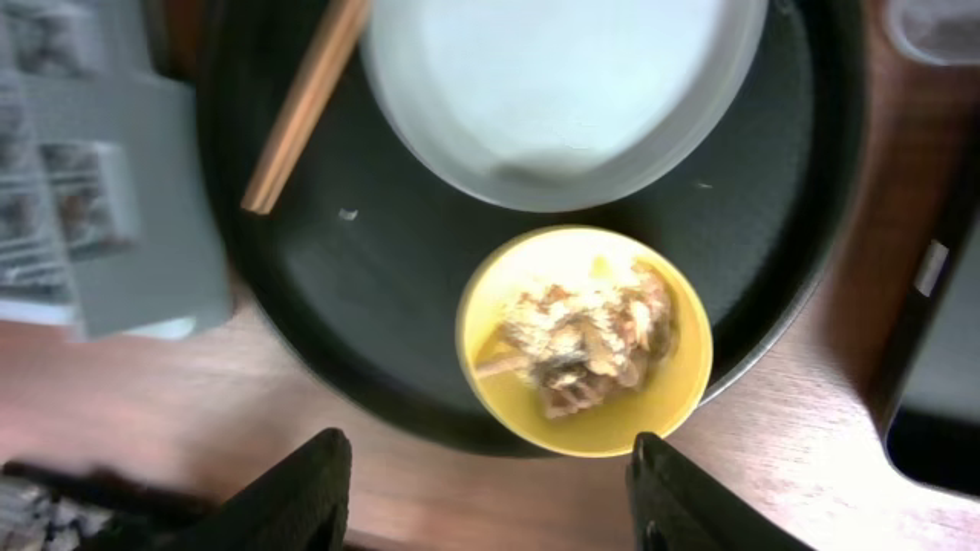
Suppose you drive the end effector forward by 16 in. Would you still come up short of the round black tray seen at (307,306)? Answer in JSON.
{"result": false}

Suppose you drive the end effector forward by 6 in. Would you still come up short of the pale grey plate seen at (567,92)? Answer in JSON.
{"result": true}

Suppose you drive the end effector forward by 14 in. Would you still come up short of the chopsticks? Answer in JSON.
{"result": false}

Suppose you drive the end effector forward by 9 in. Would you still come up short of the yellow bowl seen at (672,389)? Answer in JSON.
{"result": false}

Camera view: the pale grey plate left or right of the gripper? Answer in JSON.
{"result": "right"}

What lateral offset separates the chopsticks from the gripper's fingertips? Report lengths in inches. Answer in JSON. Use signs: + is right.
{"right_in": -4.4}

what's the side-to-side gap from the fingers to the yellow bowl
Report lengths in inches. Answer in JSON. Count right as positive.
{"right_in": 3.8}

